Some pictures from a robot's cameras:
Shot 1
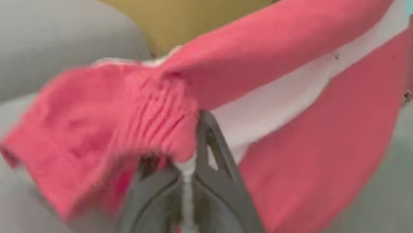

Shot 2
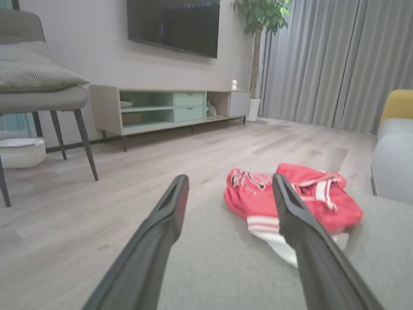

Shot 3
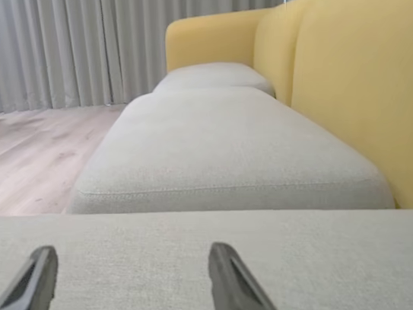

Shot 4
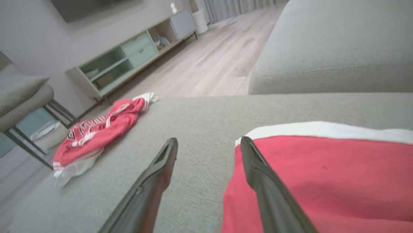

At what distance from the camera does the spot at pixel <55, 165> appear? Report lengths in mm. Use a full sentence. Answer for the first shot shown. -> The distance between the lens and the spot at pixel <55, 165> is 159 mm.
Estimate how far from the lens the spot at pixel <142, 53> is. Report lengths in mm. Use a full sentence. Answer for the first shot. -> The depth of the spot at pixel <142, 53> is 708 mm.
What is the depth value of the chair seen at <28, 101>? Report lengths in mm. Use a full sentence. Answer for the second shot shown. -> From where the picture was taken, the chair seen at <28, 101> is about 1025 mm away.
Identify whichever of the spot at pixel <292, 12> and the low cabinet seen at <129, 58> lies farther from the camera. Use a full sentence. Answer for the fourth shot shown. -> In terms of distance to the camera, between the spot at pixel <292, 12> and the low cabinet seen at <129, 58> the larger belongs to the low cabinet seen at <129, 58>.
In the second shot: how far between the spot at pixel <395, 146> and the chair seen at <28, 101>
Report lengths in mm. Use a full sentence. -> From the spot at pixel <395, 146> to the chair seen at <28, 101> it is 1827 mm.
